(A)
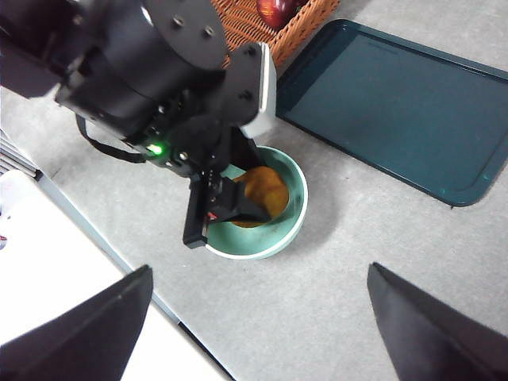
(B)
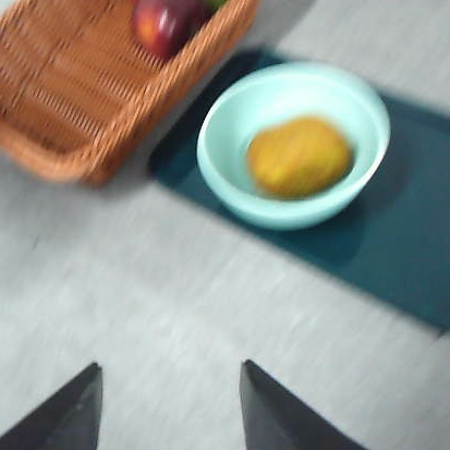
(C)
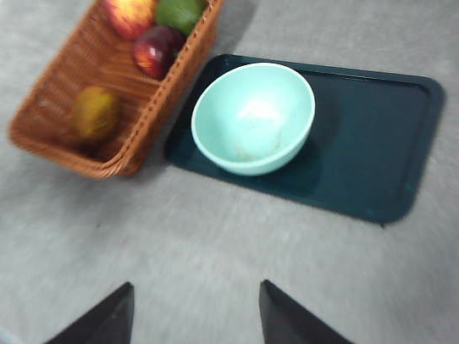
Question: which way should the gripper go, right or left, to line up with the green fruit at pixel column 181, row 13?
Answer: left

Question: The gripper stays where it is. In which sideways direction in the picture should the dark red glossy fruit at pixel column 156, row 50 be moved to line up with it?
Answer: right

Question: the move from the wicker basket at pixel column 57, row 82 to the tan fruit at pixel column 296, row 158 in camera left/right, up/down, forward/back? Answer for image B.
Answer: right: 19.3 centimetres / down: 10.1 centimetres / back: 13.6 centimetres

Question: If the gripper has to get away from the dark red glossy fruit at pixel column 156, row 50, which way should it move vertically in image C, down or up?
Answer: down

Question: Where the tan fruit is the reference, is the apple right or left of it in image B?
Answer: left

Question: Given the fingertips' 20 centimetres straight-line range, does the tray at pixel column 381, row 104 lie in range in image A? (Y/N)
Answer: N

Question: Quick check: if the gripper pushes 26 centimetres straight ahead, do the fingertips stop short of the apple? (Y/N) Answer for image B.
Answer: Y

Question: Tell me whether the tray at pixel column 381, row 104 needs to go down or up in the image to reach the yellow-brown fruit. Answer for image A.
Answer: down

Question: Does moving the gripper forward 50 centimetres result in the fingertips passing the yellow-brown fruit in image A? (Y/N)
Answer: Y

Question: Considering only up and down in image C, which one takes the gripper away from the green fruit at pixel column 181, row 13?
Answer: down

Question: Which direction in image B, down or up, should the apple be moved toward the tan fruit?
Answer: down

